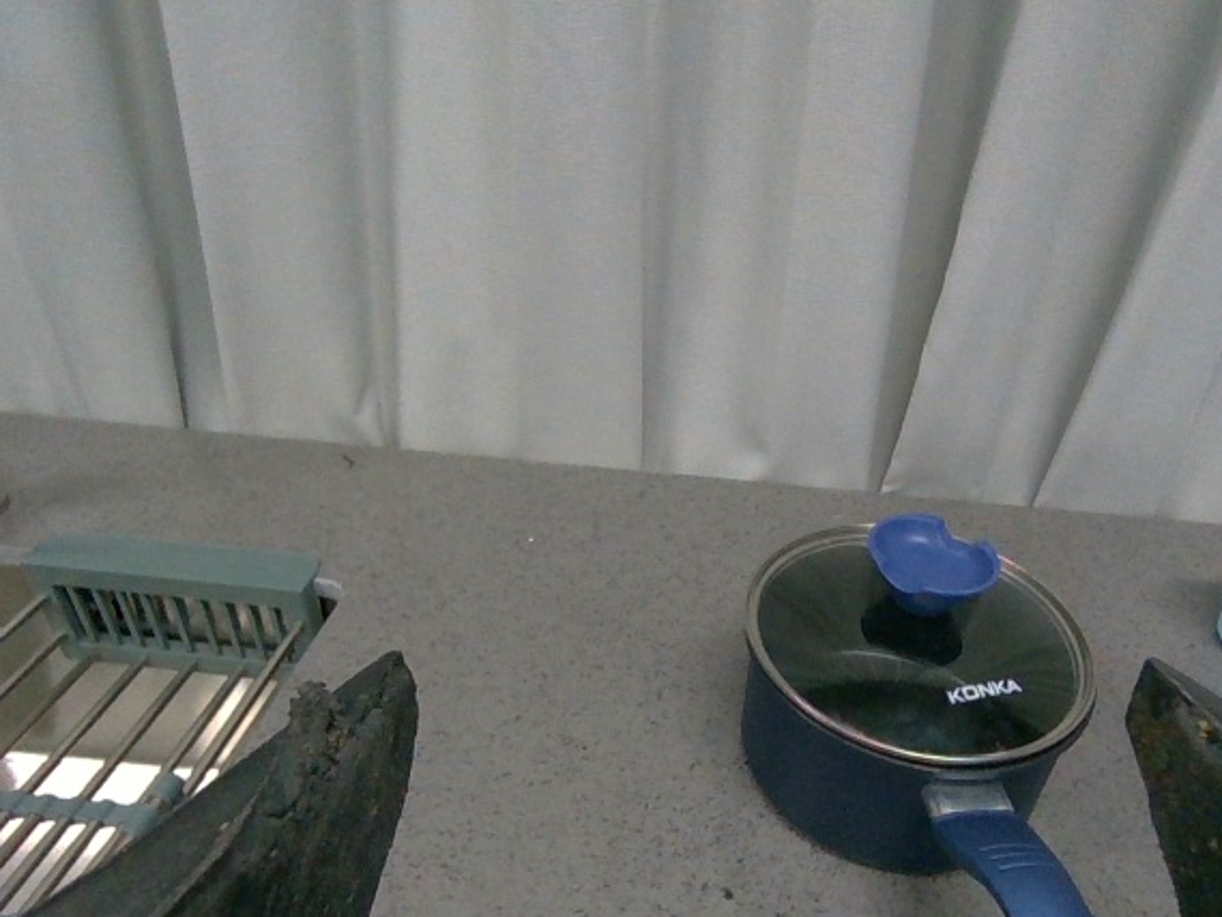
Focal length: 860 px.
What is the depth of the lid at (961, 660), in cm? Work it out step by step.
Actual span ≈ 16.5 cm
Endpoints: (748, 610), (1091, 691)
Apparent span = √((1091 − 748)² + (691 − 610)²) = 352 px
Distance from the camera = focal length × actual span / apparent span = 860 × 16.5 / 352 = 40.3 cm
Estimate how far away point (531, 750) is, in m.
0.46
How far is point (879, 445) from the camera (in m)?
0.69
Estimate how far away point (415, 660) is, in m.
0.51
